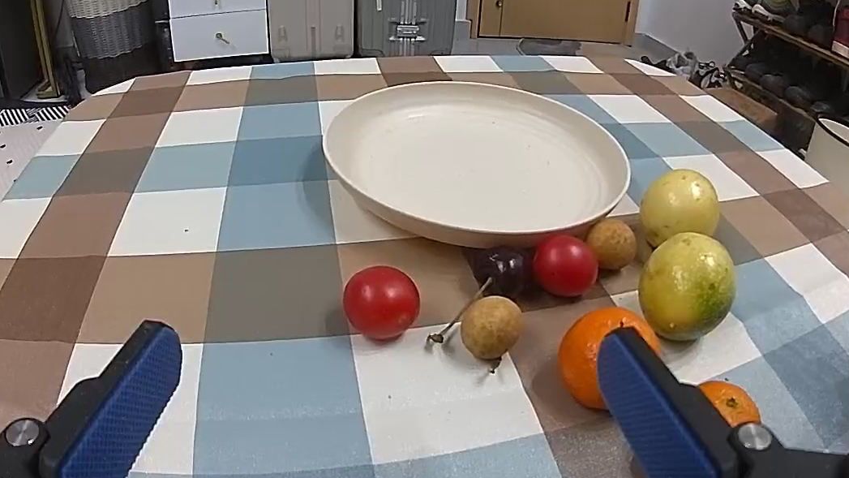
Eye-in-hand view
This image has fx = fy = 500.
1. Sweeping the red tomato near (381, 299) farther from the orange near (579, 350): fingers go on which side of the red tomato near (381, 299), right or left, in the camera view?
Right
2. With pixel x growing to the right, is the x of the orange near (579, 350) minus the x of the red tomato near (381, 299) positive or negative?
Positive
